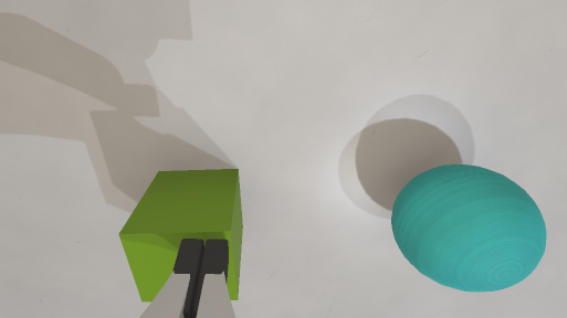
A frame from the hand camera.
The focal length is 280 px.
the block at column 179, row 219 L-R distance from jaws ... left 0.5 in
planar TCP move to the ball at column 469, row 228 ... right 4.6 in, then up 0.4 in
Camera frame vertical offset sign from the gripper's centerline for pixel column 377, row 80 ... up
pixel column 496, row 84 from fingertips, gripper axes ... right 6.0 in, then up 2.3 in, then forward 2.4 in
vertical aim offset for the block at column 179, row 219, gripper frame ... up 0.3 in
range to pixel column 52, row 197 from gripper tips ... 5.1 in
remaining gripper advance to the block at column 179, row 219 ... 0.5 in
